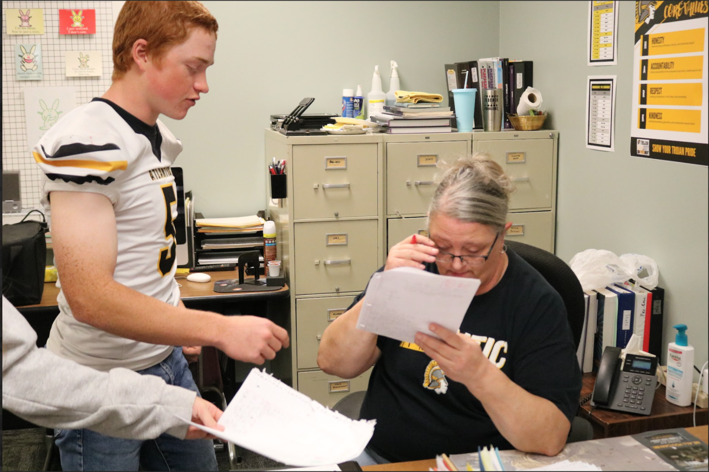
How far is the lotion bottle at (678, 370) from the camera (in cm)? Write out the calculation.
Edges: (681, 323), (678, 406)
True size ≈ 25.7 cm
Size in pixels = √((681 − 678)² + (406 − 323)²) = 83 px
Focal length ≈ 640 px
Depth = focal length × true size ÷ size in pixels = 640 × 25.7 ÷ 83 = 198.2 cm
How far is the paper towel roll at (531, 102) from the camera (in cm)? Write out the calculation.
Edges: (528, 86), (528, 114)
True size ≈ 12.8 cm
Size in pixels = 114 − 86 = 28 px
Depth = focal length × true size ÷ size in pixels = 640 × 12.8 ÷ 28 = 292.6 cm
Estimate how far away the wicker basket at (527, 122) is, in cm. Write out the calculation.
Edges: (508, 118), (546, 117)
True size ≈ 17.2 cm
Size in pixels = √((546 − 508)² + (118 − 117)²) = 38 px
Depth = focal length × true size ÷ size in pixels = 640 × 17.2 ÷ 38 = 289.7 cm
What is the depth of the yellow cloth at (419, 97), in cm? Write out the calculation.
Edges: (394, 95), (443, 99)
True size ≈ 22.0 cm
Size in pixels = √((443 − 394)² + (99 − 95)²) = 49 px
Depth = focal length × true size ÷ size in pixels = 640 × 22.0 ÷ 49 = 287.3 cm
